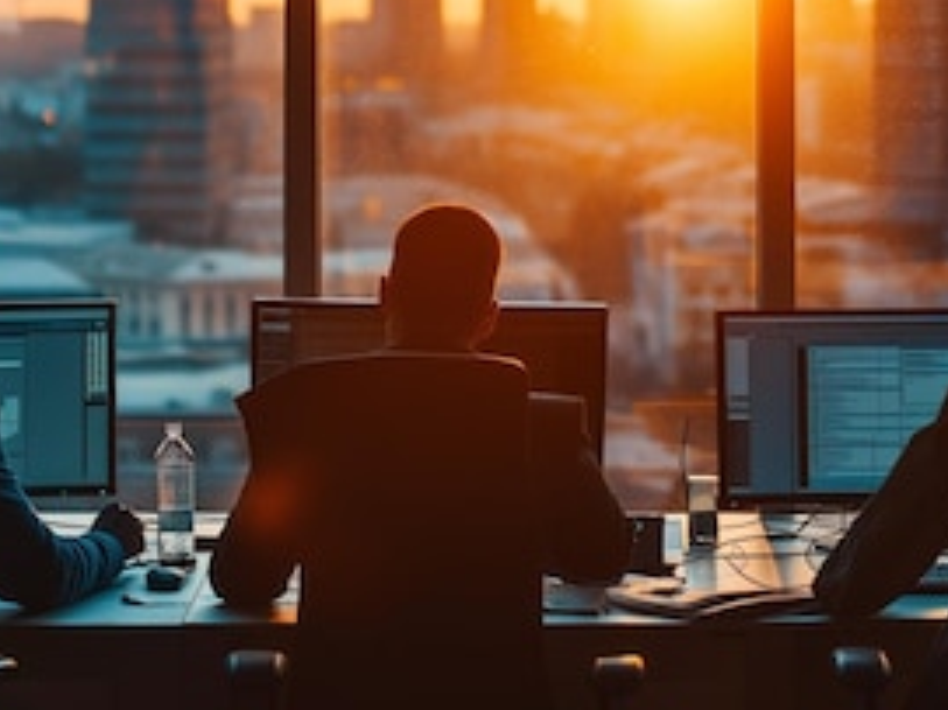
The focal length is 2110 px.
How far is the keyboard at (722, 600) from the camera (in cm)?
375.8
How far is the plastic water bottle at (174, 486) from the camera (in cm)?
425.4
